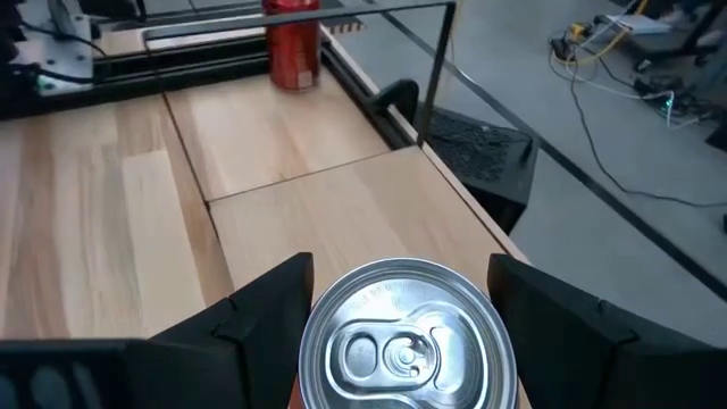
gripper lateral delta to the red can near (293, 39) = left 96 mm
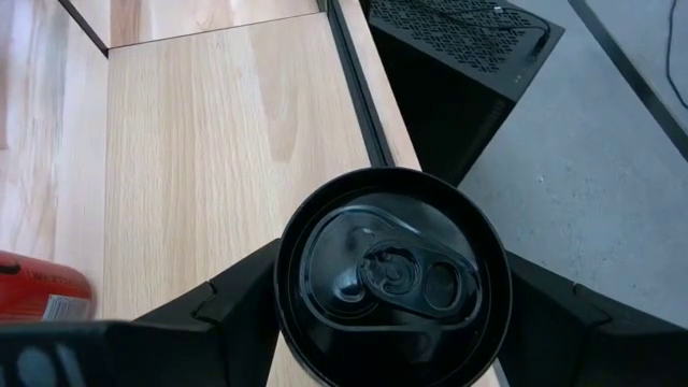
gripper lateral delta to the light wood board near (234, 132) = left 99 mm
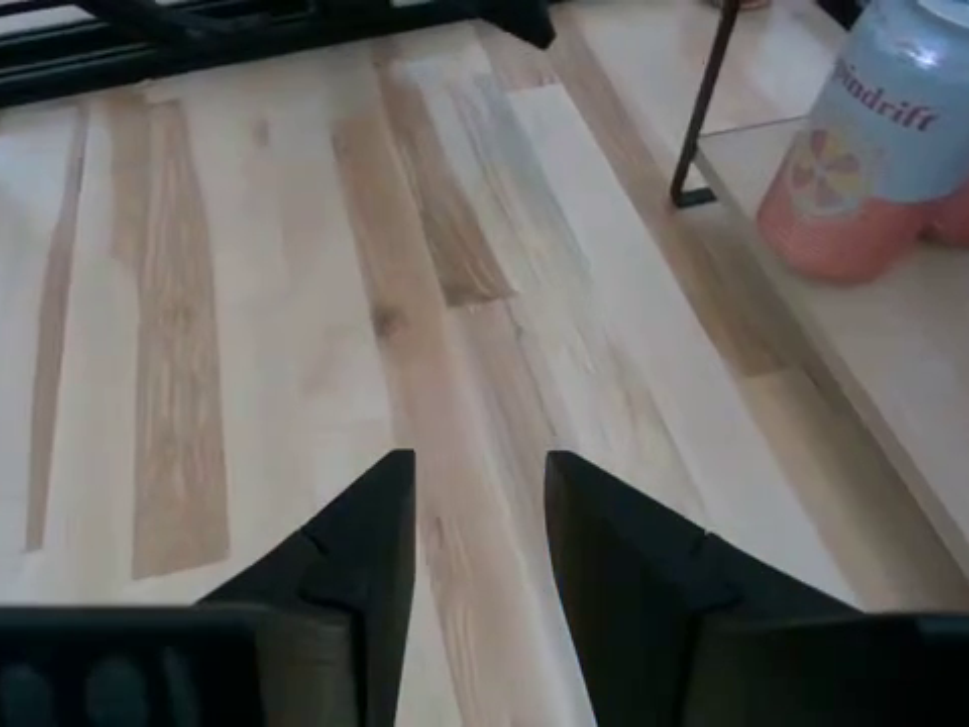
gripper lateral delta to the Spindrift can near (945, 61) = right 167 mm
